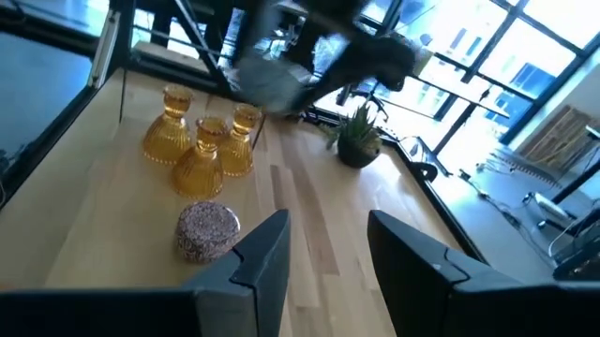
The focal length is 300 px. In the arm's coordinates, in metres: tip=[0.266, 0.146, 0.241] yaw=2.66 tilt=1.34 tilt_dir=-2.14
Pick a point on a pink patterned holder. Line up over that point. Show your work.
Pink patterned holder: pixel (207, 232)
Going straight down, the gripper lands: below the picture
Offset right in the picture ≈ -0.050 m
Offset up in the picture ≈ 0.130 m
Picture right, in the arm's axes = (cos(yaw), sin(yaw)) = (cos(2.66), sin(2.66)) = (-0.886, 0.463)
Picture up, in the arm's axes = (-sin(yaw), cos(yaw)) = (-0.463, -0.886)
Move = offset right · picture right + offset up · picture up = -0.050 · (-0.886, 0.463) + 0.130 · (-0.463, -0.886) = (-0.016, -0.138) m
Target = tip + move = (0.266, 0.146) + (-0.016, -0.138) = (0.250, 0.008) m
Length of the move = √((-0.016)² + (-0.138)²) = 0.139 m
Lined up before the move (within 0.02 m)? 0.139 ≥ 0.02, so no
